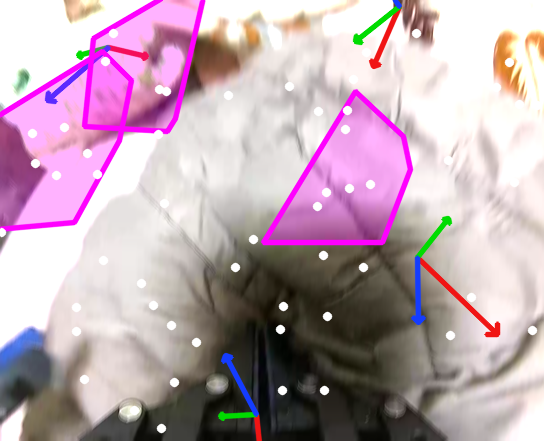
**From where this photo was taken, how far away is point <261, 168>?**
0.13 m

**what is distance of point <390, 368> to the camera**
0.08 m

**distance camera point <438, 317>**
0.08 m

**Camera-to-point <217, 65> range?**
0.35 m

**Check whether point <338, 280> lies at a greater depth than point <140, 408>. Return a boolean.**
true

